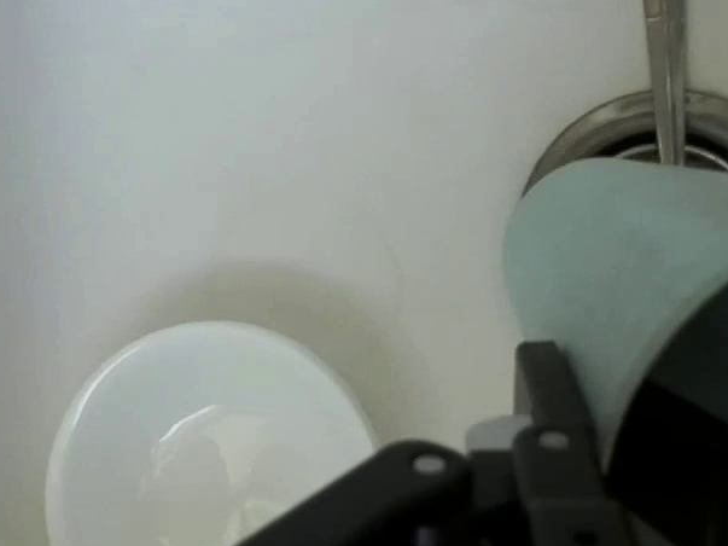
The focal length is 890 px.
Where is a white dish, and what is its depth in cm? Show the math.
Position in the image: (214, 427)
Edge pixels: (49, 531), (316, 357)
Size in the image = √((316 − 49)² + (531 − 357)²) = 319 px
Physical size ≈ 12.9 cm
Depth = focal length × physical size ÷ size in the image = 890 × 12.9 ÷ 319 = 36.0 cm
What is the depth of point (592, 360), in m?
0.151
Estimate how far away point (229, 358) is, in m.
0.346
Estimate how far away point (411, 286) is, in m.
0.361
